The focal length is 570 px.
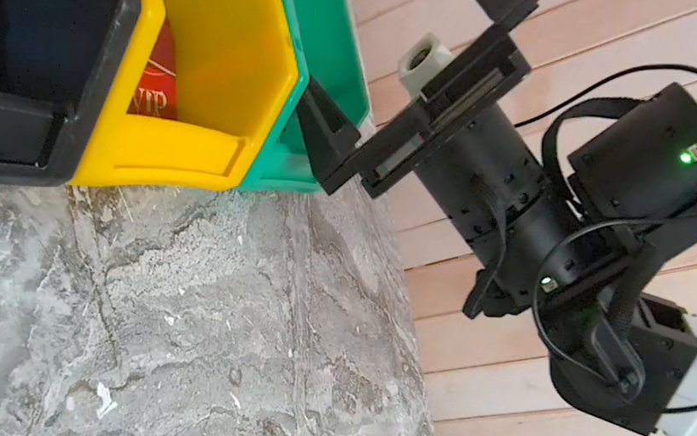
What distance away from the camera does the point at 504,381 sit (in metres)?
0.766

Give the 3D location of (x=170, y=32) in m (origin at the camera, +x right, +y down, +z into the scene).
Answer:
(-0.099, -0.092, 0.314)

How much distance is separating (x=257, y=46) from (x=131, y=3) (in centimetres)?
11.9

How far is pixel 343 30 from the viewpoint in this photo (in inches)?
16.37

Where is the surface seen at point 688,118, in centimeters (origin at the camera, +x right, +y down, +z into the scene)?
(16.1, -4.1, 31.7)

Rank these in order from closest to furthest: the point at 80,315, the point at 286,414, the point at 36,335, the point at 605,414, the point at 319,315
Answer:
the point at 36,335 → the point at 80,315 → the point at 605,414 → the point at 286,414 → the point at 319,315

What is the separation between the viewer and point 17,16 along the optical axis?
19.8 centimetres

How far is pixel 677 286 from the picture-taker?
0.711 m

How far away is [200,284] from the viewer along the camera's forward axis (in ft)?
1.030

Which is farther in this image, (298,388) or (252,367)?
(298,388)

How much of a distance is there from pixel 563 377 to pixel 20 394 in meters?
0.280

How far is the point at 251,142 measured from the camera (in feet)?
0.998

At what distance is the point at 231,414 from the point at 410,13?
61.9 centimetres

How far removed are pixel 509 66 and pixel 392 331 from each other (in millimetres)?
356

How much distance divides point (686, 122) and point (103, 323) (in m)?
0.294

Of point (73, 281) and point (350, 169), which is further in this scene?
point (350, 169)

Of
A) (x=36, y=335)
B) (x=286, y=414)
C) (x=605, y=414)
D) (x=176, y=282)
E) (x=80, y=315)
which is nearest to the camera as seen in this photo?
(x=36, y=335)

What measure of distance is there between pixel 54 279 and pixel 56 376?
37 millimetres

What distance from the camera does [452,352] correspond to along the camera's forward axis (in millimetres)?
784

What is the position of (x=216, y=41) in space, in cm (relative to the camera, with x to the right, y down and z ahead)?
(-7.2, -8.5, 30.8)

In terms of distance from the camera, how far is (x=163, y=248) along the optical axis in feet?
0.955

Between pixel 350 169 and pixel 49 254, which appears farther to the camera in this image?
pixel 350 169

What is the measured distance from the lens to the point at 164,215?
0.300 metres
